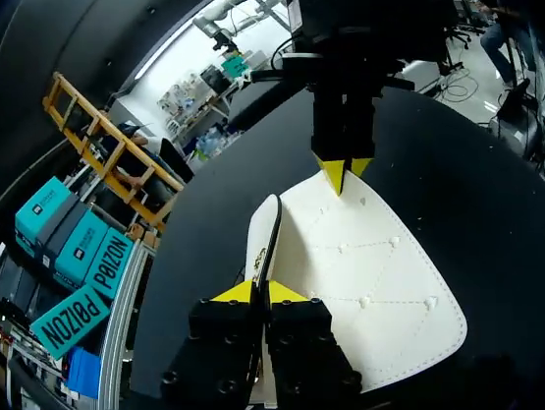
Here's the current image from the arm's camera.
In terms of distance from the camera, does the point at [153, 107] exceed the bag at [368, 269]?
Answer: yep
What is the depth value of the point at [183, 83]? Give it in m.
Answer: I'd say 3.891 m.
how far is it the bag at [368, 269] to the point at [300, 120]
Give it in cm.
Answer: That's roughly 40.6 cm.
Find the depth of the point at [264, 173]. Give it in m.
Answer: About 0.402 m from the camera.
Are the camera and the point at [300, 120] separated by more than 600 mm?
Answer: nope
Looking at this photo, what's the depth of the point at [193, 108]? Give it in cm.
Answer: I'd say 424.2 cm.
